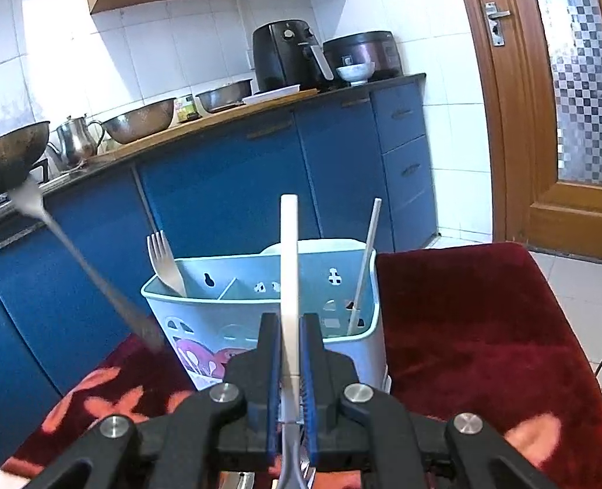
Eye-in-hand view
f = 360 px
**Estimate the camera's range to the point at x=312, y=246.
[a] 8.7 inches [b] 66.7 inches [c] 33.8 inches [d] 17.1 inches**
d

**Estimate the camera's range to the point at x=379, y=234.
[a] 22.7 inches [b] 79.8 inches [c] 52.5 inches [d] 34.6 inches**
c

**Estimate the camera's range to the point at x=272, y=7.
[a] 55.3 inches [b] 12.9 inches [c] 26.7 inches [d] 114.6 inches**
a

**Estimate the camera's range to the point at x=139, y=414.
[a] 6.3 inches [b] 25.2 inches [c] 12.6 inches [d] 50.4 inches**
c

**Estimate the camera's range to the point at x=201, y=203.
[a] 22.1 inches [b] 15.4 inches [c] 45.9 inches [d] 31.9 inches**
d

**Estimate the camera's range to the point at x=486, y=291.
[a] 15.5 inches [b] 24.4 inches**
a

